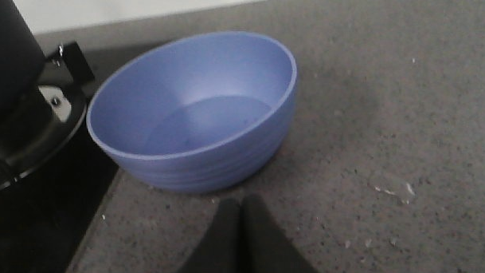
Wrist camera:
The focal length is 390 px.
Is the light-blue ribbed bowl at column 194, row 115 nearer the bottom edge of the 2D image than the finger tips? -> no
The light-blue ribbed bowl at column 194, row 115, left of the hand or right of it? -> left
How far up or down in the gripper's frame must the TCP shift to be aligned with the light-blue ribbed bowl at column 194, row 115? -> down: 4.3 cm
